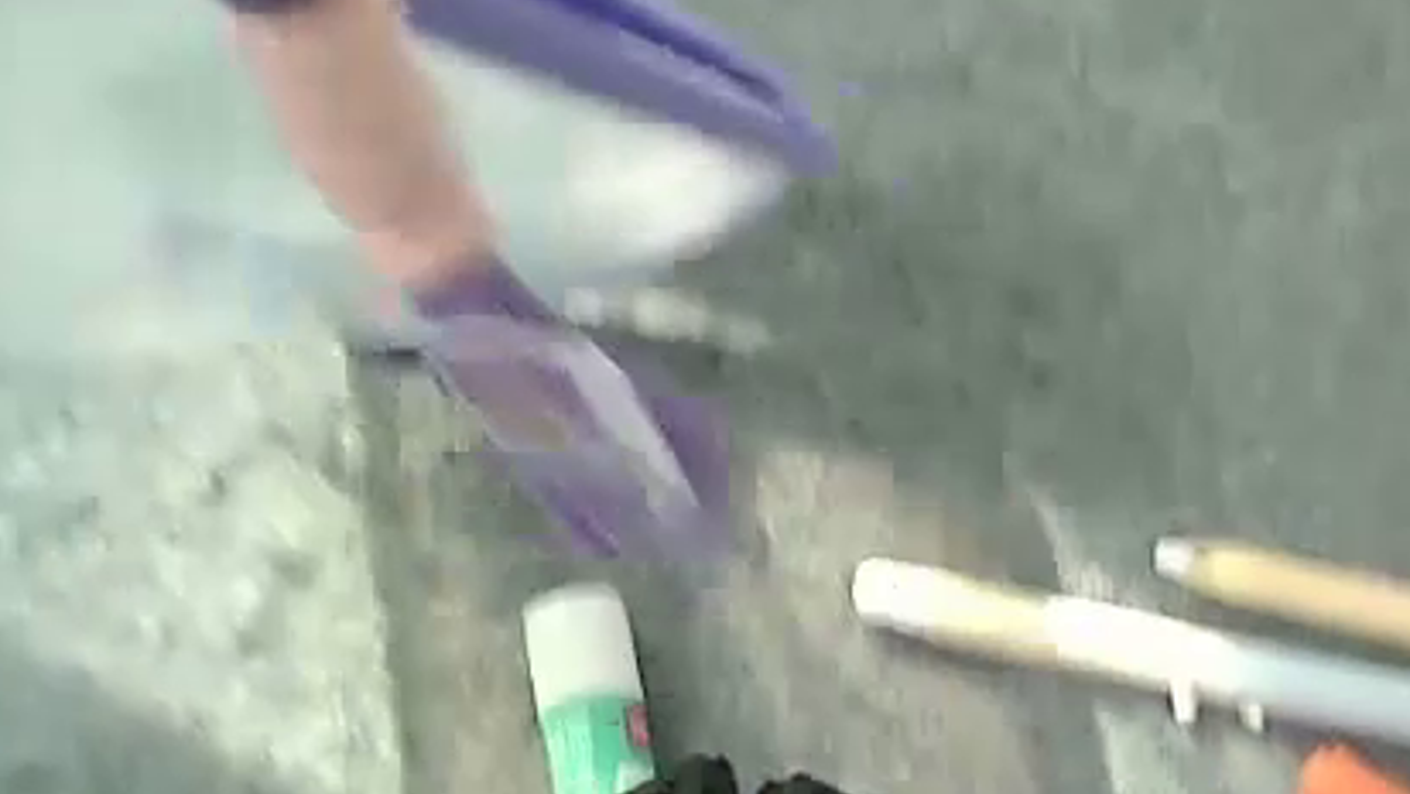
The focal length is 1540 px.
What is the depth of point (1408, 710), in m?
0.288
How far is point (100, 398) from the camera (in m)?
0.327
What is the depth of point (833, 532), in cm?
31.1
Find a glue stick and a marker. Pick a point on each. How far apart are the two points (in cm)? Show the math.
Glue stick: pixel (590, 706), depth ≈ 28.3 cm
Marker: pixel (1185, 662), depth ≈ 29.4 cm
Gap across the image ≈ 11.2 cm
Depth gap = 29.4 − 28.3 = 1.1 cm
Straight-line distance = √(gap across the image² + depth gap²) = √(11.2² + 1.1²) = 11.3 cm
